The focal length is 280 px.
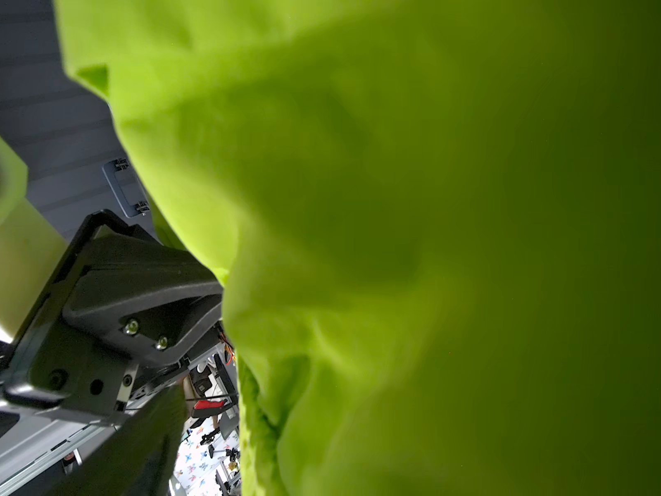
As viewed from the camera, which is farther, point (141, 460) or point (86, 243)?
point (86, 243)

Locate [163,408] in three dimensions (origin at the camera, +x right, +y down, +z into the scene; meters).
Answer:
(-0.051, 0.046, 0.081)

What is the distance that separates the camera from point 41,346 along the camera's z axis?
10.5 centimetres

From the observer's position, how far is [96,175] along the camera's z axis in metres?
0.527

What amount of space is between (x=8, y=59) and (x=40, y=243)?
57.8 cm

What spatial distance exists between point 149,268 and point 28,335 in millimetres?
53

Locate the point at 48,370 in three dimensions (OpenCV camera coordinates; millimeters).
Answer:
(-118, 48, 106)

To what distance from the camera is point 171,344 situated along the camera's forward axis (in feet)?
0.471

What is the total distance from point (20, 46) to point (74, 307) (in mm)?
614

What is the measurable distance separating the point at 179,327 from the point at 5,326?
67 millimetres

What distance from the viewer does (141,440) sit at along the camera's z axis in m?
0.070

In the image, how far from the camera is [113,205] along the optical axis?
21.98 inches

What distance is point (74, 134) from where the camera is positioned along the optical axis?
0.488 meters

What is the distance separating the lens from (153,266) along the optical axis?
13.2 centimetres

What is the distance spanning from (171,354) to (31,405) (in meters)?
0.056

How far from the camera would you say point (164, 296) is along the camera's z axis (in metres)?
0.125

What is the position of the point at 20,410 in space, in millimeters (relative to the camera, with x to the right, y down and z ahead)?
(-136, 66, 110)

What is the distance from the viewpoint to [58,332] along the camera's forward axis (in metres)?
0.111
